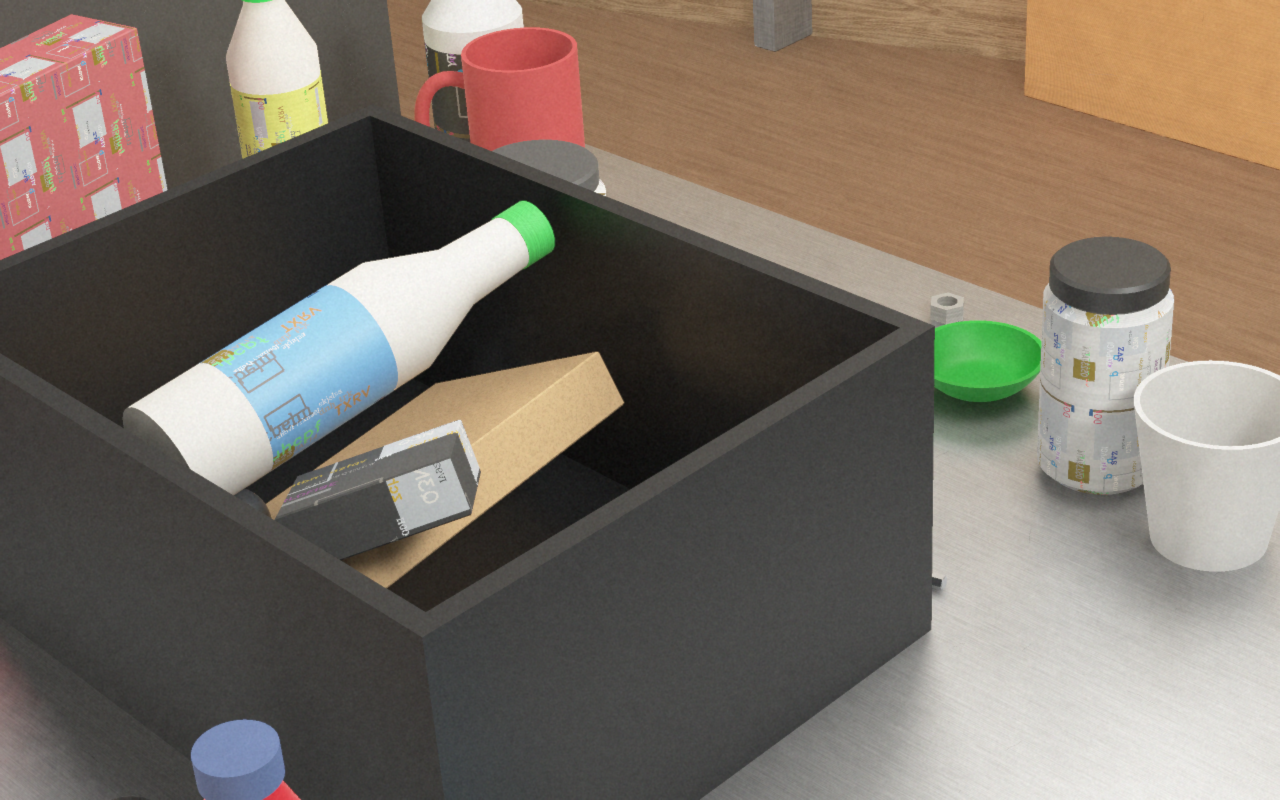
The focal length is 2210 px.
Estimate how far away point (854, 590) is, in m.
1.016
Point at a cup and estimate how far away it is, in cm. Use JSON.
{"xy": [1205, 482], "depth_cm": 106.9}
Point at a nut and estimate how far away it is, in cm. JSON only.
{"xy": [947, 308], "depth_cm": 132.8}
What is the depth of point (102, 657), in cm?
105.4
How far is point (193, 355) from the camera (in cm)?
119.6
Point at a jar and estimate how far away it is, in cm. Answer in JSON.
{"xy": [1100, 359], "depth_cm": 112.0}
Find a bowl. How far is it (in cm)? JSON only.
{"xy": [984, 360], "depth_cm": 128.5}
